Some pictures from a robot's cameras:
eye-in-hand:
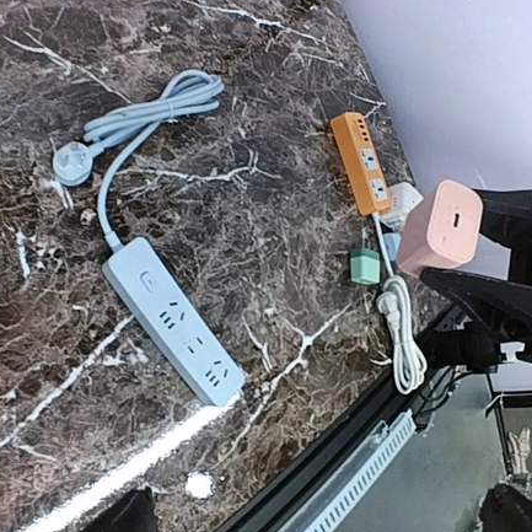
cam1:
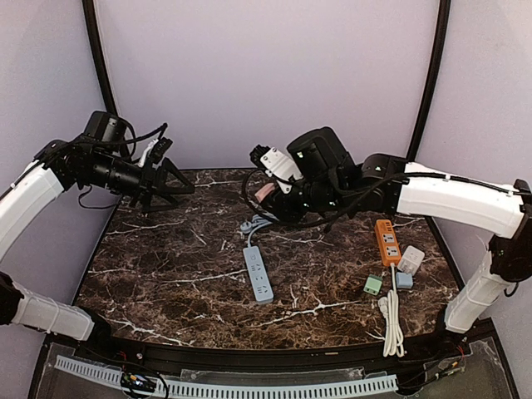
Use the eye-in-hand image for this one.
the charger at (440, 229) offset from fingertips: right: 5.8 cm, up: 3.5 cm, forward: 13.2 cm
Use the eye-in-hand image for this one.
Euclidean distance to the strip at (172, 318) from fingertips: 29.7 cm
